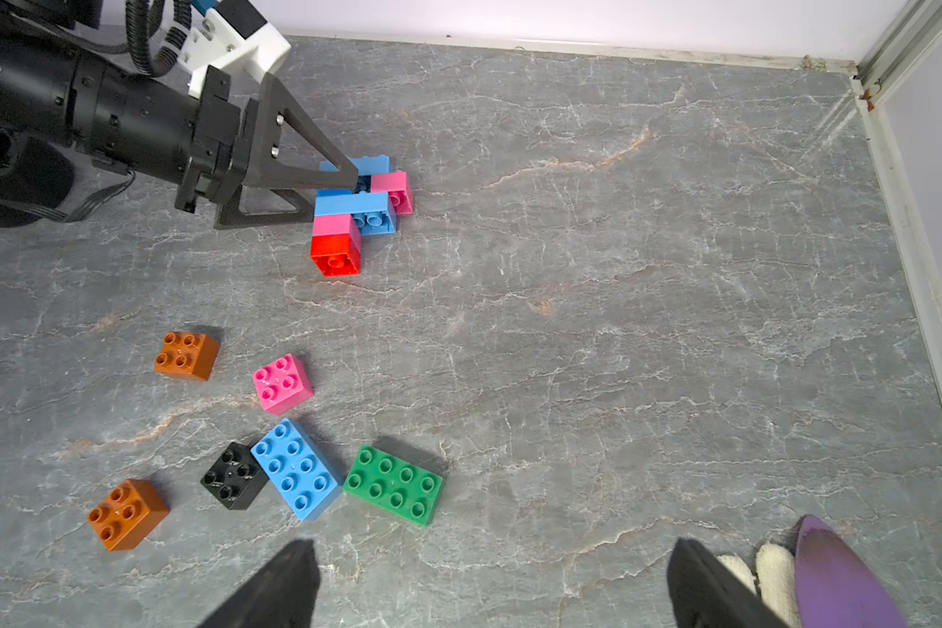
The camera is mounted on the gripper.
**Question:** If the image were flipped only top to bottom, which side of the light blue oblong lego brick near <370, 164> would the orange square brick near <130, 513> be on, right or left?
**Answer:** Left.

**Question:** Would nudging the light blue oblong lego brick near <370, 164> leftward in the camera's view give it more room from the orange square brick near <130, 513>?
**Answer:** No.

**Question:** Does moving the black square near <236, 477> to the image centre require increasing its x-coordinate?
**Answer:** Yes.

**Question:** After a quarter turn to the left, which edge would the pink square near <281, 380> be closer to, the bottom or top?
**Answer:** Bottom.

